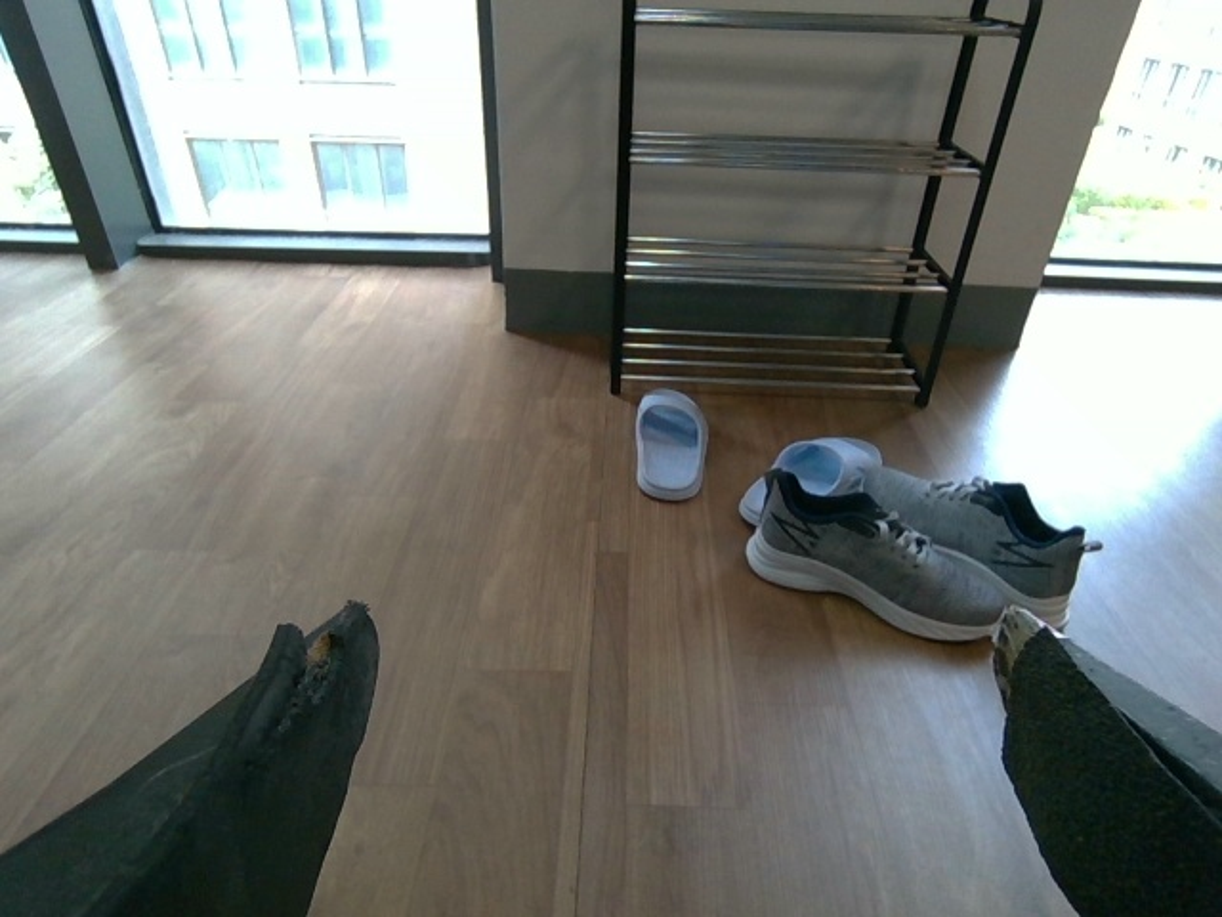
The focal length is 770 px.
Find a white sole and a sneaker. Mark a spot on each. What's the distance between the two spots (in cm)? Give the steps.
White sole: pixel (791, 572), depth ≈ 82.1 cm
Sneaker: pixel (842, 545), depth ≈ 78.5 cm
Gap in the image plane ≈ 5.5 cm
Depth gap = 82.1 − 78.5 = 3.6 cm
Straight-line distance = √(gap in the image plane² + depth gap²) = √(5.5² + 3.6²) = 6.6 cm
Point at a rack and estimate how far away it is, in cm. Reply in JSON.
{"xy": [697, 358], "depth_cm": 132.3}
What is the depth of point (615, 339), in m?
1.237
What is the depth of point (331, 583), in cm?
83.3
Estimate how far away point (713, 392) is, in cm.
120.2
